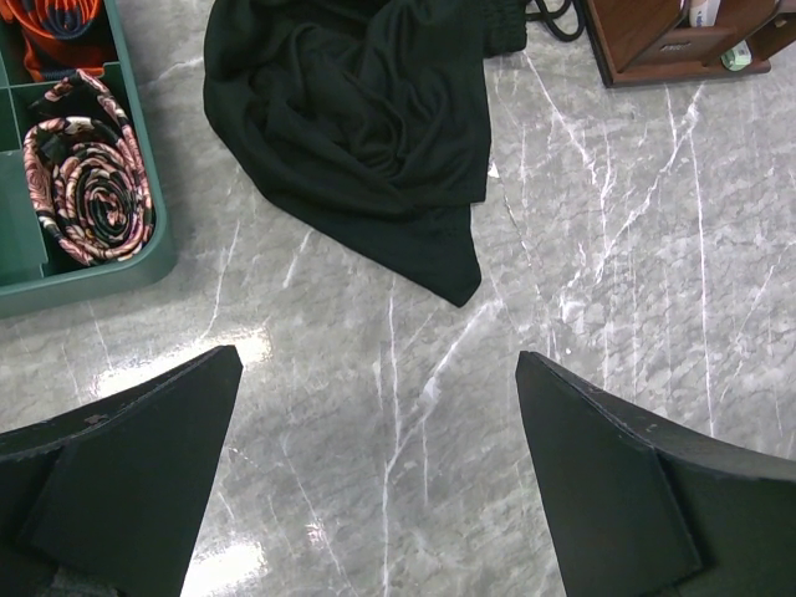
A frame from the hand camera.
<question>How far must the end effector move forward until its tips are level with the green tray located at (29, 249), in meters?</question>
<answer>0.137 m in the pointing direction.</answer>
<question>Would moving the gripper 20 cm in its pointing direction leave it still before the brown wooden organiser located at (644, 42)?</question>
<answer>yes</answer>
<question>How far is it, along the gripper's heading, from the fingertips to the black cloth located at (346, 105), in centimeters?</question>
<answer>23.7 cm from the fingertips.</answer>
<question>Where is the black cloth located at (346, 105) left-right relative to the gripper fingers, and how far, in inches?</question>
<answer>It comes to 1.3 in to the left.</answer>
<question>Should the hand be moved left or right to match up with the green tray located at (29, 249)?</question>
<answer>Should be left.</answer>
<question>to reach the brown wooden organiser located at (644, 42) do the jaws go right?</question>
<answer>yes</answer>
